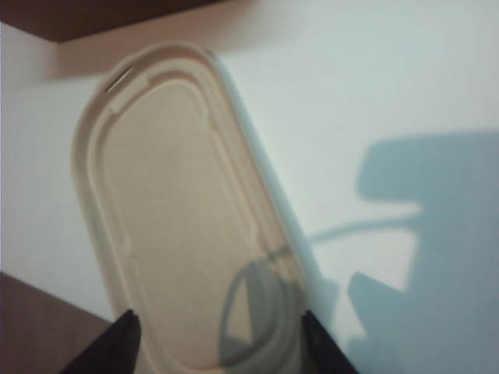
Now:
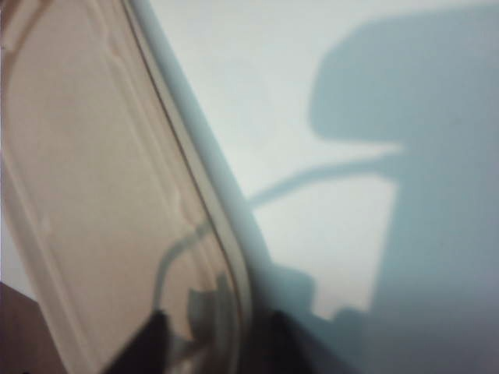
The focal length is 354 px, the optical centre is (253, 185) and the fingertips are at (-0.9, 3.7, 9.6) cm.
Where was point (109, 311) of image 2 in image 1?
[180, 316]
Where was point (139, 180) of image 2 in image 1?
[223, 218]
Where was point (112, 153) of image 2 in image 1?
[201, 194]
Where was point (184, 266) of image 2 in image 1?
[256, 281]
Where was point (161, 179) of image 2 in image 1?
[242, 217]
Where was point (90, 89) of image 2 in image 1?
[188, 146]
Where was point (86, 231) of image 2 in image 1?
[167, 251]
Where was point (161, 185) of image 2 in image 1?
[242, 222]
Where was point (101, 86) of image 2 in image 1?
[198, 146]
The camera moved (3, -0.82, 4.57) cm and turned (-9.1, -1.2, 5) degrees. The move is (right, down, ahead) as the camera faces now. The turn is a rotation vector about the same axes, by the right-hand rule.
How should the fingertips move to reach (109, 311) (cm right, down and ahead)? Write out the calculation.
Match in image 1: (180, 316)
Lens distortion: small
Without the rotation = (180, 316) rotated by (9.1, 1.2, -5) degrees = (200, 260)
Parallax in x = 200 - 109 = 91 px
Pixels from centre = 200 - 253 = -53 px
Depth = (focal length · move right - pixels from centre · move ahead) / parallax = (354 · 3 - (-53) · 4.57) / 91 = (1062 - (-242.21)) / 91 = 1304.21 / 91 = 14.3 cm
Right of the camera = (x - centre x) · depth / focal length = (109 - 253) · 14.3 / 354 = -5.8 cm
Down from the camera = (y - centre y) · depth / focal length = (311 - 185) · 14.3 / 354 = 5.1 cm
Offset = (right, down, depth) - fingertips = (-5.8, 5.1, 14.3) - (-0.9, 3.7, 9.6) = (-4.9, 1.4, 4.7) cm
Would the fingertips close on that exact spot? no
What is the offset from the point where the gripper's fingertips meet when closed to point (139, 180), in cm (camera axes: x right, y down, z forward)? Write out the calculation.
Match in image 1: (223, 218)
Lens distortion: small
Without the rotation = (223, 218) rotated by (9.1, 1.2, -5) degrees = (231, 164)
Parallax in x = 231 - 139 = 92 px
Pixels from centre = 231 - 253 = -22 px
Depth = (focal length · move right - pixels from centre · move ahead) / parallax = (354 · 3 - (-22) · 4.57) / 92 = (1062 - (-100.54)) / 92 = 1162.54 / 92 = 12.6 cm
Right of the camera = (x - centre x) · depth / focal length = (139 - 253) · 12.6 / 354 = -4.1 cm
Down from the camera = (y - centre y) · depth / focal length = (180 - 185) · 12.6 / 354 = -0.2 cm
Offset = (right, down, depth) - fingertips = (-4.1, -0.2, 12.6) - (-0.9, 3.7, 9.6) = (-3.2, -3.9, 3.0) cm
Would the fingertips close on that exact spot? no
